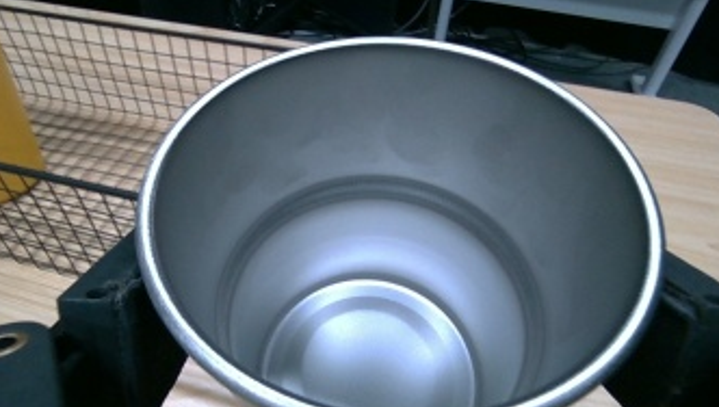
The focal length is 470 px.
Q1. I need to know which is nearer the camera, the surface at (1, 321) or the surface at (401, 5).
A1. the surface at (1, 321)

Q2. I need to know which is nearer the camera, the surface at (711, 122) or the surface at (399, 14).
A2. the surface at (711, 122)

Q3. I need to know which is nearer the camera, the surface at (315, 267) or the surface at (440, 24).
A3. the surface at (315, 267)

